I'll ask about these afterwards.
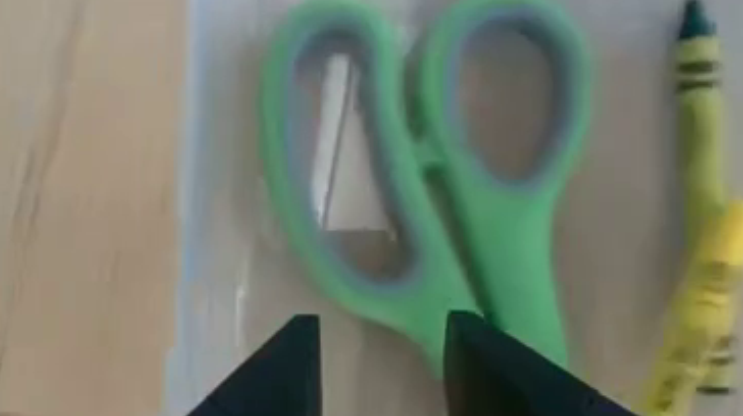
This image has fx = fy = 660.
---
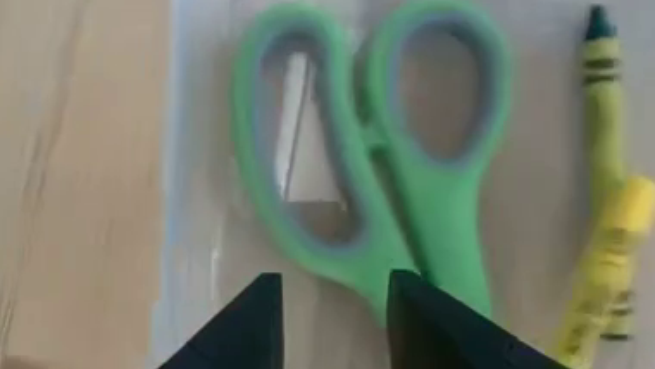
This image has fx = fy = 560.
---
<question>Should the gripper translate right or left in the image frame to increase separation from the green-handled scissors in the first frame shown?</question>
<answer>Left</answer>
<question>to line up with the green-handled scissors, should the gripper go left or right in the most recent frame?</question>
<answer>Right</answer>
